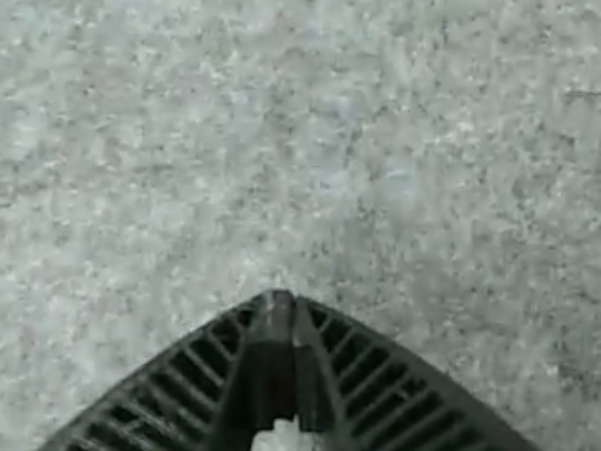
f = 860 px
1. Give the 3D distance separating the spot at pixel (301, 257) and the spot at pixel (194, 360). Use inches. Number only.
1.3
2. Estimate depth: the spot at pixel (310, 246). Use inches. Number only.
5.4
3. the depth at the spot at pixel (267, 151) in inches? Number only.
5.5
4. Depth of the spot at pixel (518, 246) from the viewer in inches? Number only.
5.2
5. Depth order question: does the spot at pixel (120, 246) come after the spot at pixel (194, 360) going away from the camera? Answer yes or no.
Yes
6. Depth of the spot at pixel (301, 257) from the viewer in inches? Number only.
5.4
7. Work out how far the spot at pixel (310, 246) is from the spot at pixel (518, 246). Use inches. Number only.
1.3
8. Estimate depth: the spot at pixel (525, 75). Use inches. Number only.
5.3
